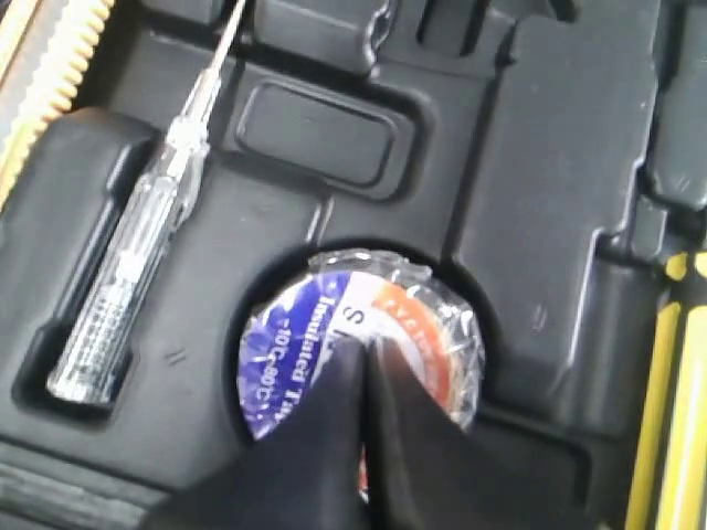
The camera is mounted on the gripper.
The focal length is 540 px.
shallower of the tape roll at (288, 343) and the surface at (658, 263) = tape roll at (288, 343)
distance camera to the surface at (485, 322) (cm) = 13.0
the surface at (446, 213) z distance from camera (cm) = 13.7
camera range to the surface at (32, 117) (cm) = 13.0
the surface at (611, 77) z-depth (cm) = 14.5
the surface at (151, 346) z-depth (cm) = 12.0
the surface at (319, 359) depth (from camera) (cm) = 11.6
